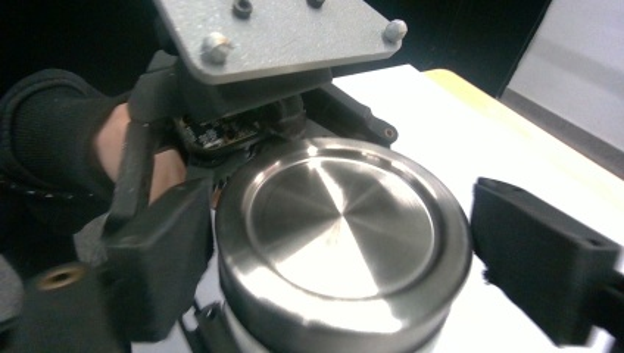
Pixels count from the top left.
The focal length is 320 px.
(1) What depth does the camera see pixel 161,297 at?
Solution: Somewhere near 2.5 in.
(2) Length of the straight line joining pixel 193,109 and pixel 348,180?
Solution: 2.1 in
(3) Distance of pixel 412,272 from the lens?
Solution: It's roughly 3.2 in from the lens.
